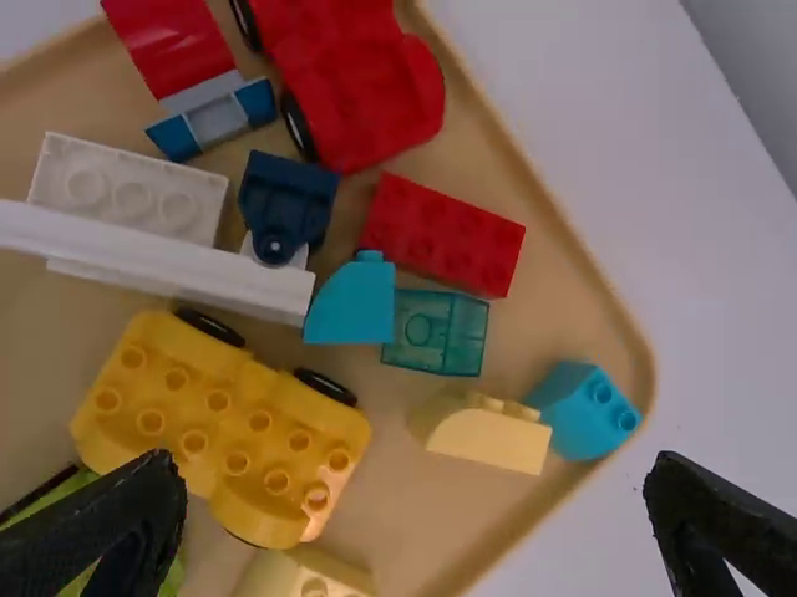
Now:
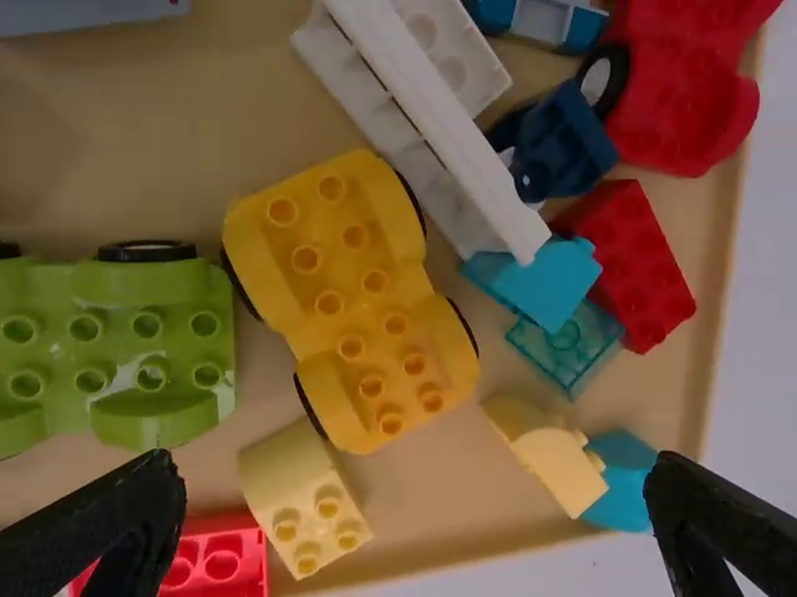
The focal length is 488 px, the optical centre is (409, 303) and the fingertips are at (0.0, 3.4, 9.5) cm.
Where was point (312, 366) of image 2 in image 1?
[216, 498]
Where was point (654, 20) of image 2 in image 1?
[303, 50]
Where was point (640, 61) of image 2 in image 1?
[305, 92]
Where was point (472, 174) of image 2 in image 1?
[213, 281]
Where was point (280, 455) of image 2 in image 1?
[258, 582]
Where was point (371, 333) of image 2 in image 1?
[245, 441]
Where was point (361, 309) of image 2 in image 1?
[223, 427]
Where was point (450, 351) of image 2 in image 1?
[319, 413]
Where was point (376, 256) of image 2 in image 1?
[203, 382]
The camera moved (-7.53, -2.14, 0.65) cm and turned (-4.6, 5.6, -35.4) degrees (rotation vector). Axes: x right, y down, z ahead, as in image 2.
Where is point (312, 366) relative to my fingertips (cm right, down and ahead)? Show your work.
Match in image 1: (216, 498)
Lens distortion: small
Corrected for the turn = (216, 498) rotated by (4.6, -5.6, 35.4) degrees = (95, 300)
Disparity in x = 95 − 312 = -217 px
Pixels from centre = 95 − 409 = -314 px
Depth = (focal length × move right − pixels from centre × move ahead) ÷ disparity = (488 × (-7.53) − (-314) × 0.65) ÷ (-217) = (-3674.64 − (-204.1)) ÷ (-217) = -3470.54 ÷ (-217) = 16.0 cm
Right of the camera = (x − centre x) × depth ÷ focal length = (312 − 409) × 16.0 ÷ 488 = -3.2 cm
Down from the camera = (y − centre y) × depth ÷ focal length = (366 − 303) × 16.0 ÷ 488 = 2.1 cm
Offset = (right, down, depth) − fingertips = (-3.2, 2.1, 16.0) − (0.0, 3.4, 9.5) = (-3.2, -1.3, 6.5) cm
Is that point where the fingertips would close? no
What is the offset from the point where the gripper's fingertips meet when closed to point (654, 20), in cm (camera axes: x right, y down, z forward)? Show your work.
Match in image 1: (303, 50)
Lens distortion: small
Corrected for the turn = (303, 50) rotated by (4.6, -5.6, 35.4) degrees = (439, -33)
Disparity in x = 439 − 654 = -215 px
Pixels from centre = 439 − 409 = 30 px
Depth = (focal length × move right − pixels from centre × move ahead) ÷ disparity = (488 × (-7.53) − 30 × 0.65) ÷ (-215) = (-3674.64 − 19.5) ÷ (-215) = -3694.14 ÷ (-215) = 17.2 cm
Right of the camera ≈ 8.8 cm
Down from the camera ≈ -10.1 cm
Offset = (right, down, depth) − fingertips = (8.8, -10.1, 17.2) − (0.0, 3.4, 9.5) = (8.8, -13.5, 7.7) cm
Is that point where the fingertips would close? no
